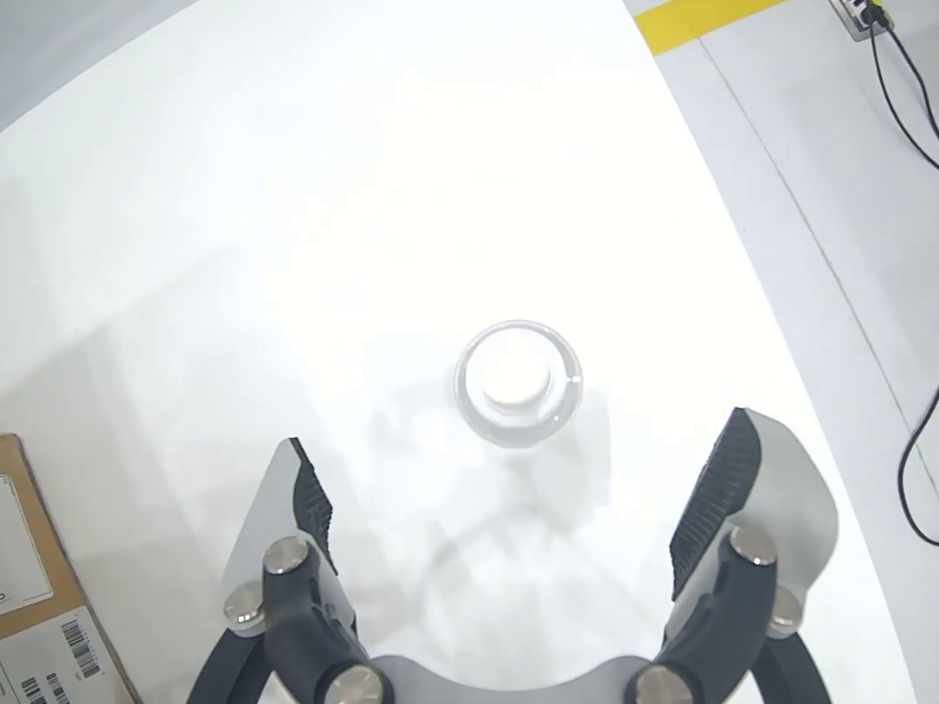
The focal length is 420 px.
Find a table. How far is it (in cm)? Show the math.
Position in the image: (336, 157)
Endpoints: (91, 596), (762, 292)
Size in pixels = √((762 - 91)² + (596 - 292)²) = 737 px
Physical size ≈ 41.2 cm
Distance from the camera = focal length · physical size / size in pixels = 420 · 41.2 / 737 = 23.5 cm
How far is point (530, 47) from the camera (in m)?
0.221
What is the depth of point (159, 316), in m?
0.223
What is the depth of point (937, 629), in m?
0.739
